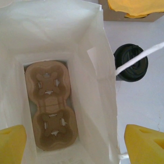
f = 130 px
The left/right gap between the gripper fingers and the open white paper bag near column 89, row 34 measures 18 mm to the right.
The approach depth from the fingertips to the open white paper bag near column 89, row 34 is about 102 mm.
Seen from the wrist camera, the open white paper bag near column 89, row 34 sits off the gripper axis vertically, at 53 mm up.
